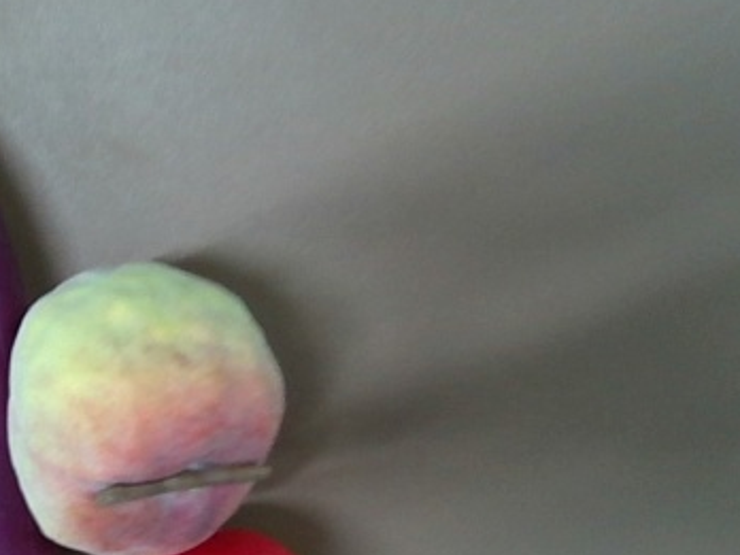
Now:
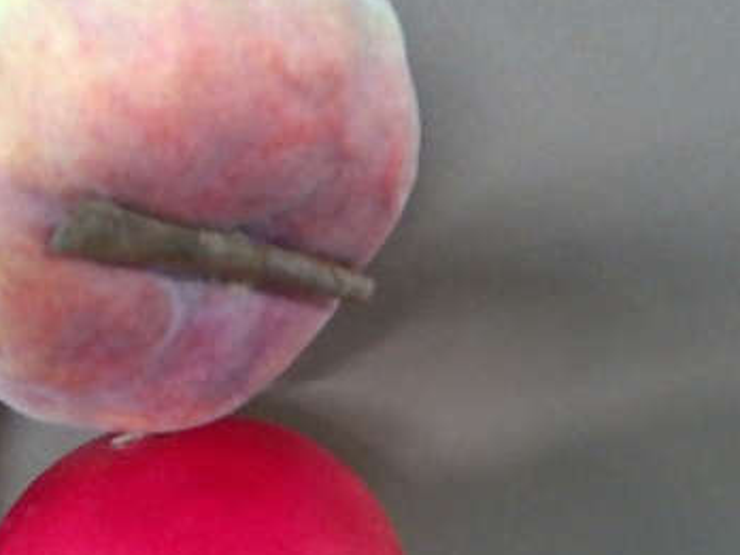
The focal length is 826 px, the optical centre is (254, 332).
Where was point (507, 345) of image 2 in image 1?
[387, 455]
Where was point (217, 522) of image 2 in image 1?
out of view
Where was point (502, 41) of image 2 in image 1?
[351, 280]
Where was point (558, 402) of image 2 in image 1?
[425, 485]
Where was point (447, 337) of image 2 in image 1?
[349, 454]
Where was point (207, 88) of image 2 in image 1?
[151, 433]
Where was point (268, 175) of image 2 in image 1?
[191, 451]
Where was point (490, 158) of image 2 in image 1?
[356, 348]
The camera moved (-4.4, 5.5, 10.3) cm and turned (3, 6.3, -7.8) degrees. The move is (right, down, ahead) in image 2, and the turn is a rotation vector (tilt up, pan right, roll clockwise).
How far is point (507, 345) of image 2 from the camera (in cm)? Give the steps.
Match in image 1: (387, 455)
Lens distortion: small
Corrected for the turn = (387, 455) rotated by (-3, -6.3, 7.8) degrees = (275, 509)
Parallax in x = 275 - 507 = -232 px
Pixels from centre = 275 - 254 = 21 px
Depth = (focal length × move right - pixels from centre × move ahead) / parallax = (826 × (-4.4) - 21 × 10.3) / (-232) = (-3634.4 - 216.3) / (-232) = -3850.7 / (-232) = 16.6 cm
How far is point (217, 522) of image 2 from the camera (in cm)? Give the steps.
Match in image 1: out of view, so can't triangulate
Depth by eye ≈ 11.4 cm
